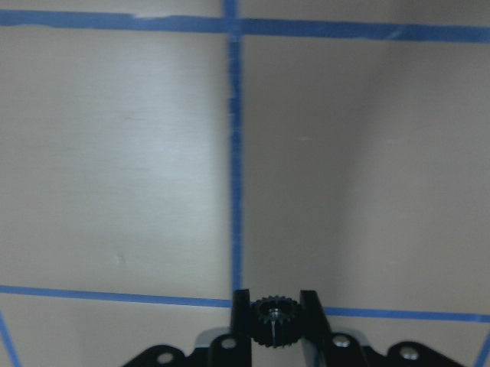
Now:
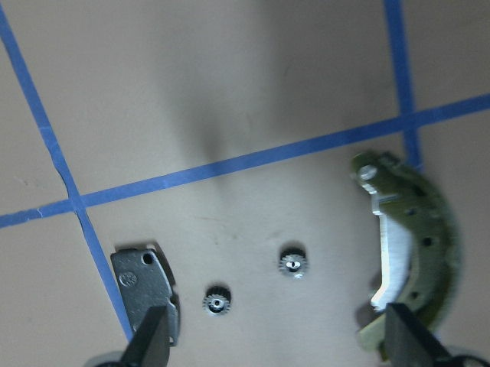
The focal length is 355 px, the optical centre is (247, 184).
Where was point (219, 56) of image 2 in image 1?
out of view
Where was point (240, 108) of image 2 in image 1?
out of view
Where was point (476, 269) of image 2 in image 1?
[64, 180]
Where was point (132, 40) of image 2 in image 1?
out of view
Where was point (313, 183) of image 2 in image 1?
out of view
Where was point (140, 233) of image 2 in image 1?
out of view
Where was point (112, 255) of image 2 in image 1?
out of view
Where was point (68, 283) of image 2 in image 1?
out of view
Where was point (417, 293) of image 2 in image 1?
out of view
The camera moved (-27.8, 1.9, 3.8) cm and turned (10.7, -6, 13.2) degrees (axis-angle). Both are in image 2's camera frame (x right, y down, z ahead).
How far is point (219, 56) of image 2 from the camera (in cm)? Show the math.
Same point in image 1: out of view, so can't triangulate
Depth: about 22.6 cm
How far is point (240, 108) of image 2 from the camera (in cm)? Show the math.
Same point in image 1: out of view, so can't triangulate
Depth: about 23.5 cm
